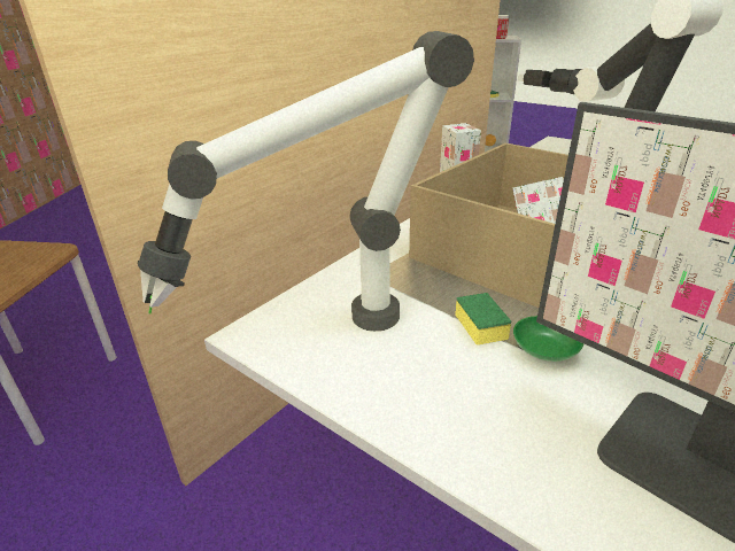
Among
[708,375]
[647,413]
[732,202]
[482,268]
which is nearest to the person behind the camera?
[732,202]

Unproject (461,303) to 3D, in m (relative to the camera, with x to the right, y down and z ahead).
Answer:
(0.166, 0.050, 0.867)

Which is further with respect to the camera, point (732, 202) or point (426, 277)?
point (426, 277)

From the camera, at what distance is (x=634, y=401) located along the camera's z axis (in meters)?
0.702

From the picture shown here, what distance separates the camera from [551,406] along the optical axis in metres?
0.709

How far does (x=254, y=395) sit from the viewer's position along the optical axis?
4.699 feet

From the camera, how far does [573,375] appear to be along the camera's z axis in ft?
2.504

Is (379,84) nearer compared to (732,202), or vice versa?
(732,202)

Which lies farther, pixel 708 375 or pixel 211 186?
pixel 211 186

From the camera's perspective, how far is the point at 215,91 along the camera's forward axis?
3.383 ft

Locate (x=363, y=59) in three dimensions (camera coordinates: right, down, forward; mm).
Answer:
(-11, -602, 1358)

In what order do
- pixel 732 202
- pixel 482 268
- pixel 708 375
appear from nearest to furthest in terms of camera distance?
1. pixel 732 202
2. pixel 708 375
3. pixel 482 268

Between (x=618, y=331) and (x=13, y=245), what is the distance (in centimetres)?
175.4

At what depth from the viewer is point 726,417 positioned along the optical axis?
57.7 cm

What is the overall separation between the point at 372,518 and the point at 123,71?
3.726 ft

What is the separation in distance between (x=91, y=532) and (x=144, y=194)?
0.871m

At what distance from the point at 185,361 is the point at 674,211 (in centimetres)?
105.8

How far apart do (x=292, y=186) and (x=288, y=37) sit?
1.167ft

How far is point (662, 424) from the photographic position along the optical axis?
26.17 inches

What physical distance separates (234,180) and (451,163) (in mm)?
549

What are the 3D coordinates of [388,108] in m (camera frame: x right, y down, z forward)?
(0.066, -0.519, 1.516)

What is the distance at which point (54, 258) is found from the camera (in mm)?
1488

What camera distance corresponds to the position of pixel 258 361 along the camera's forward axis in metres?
0.810
